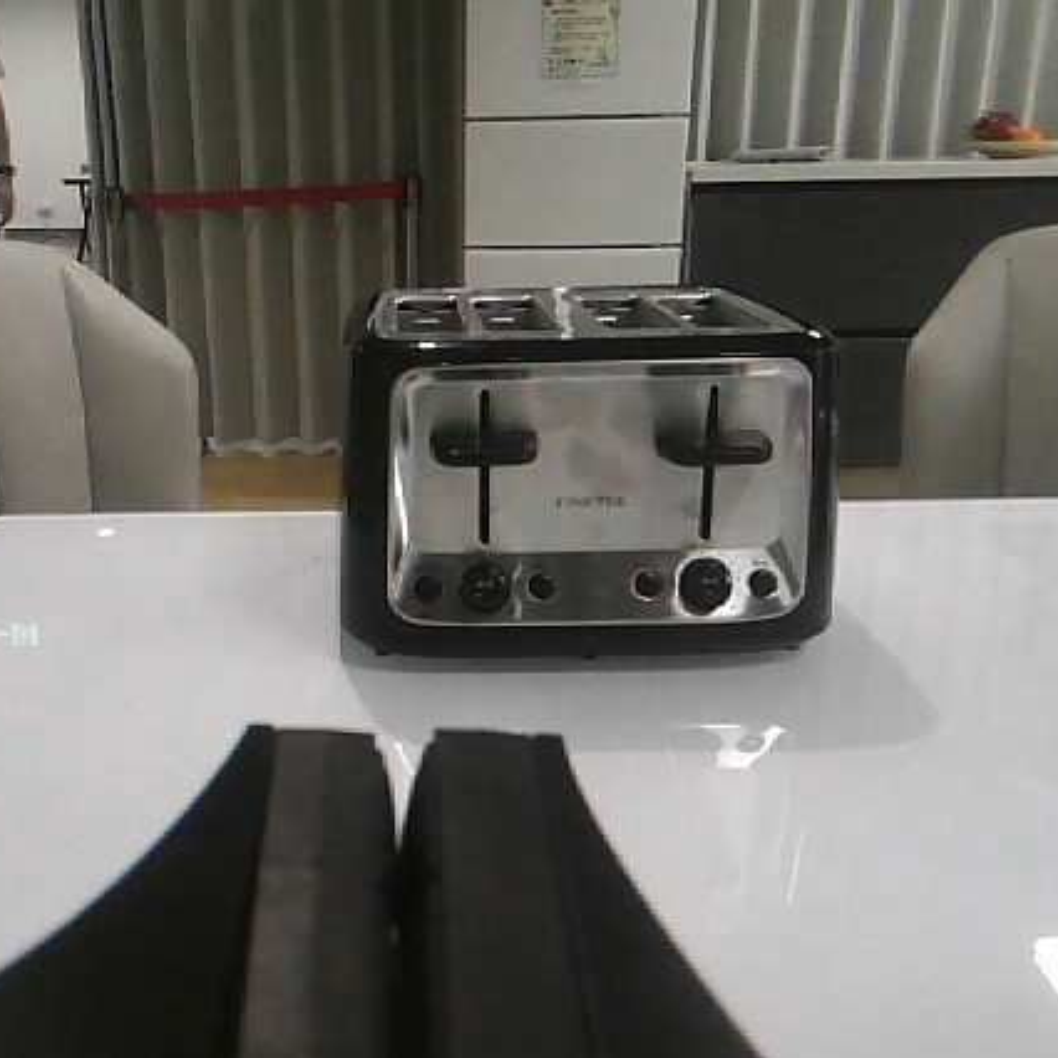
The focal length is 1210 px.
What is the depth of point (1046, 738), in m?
0.57
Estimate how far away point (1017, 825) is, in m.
0.50
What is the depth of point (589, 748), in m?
0.57
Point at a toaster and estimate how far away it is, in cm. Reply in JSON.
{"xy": [589, 473], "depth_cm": 62.3}
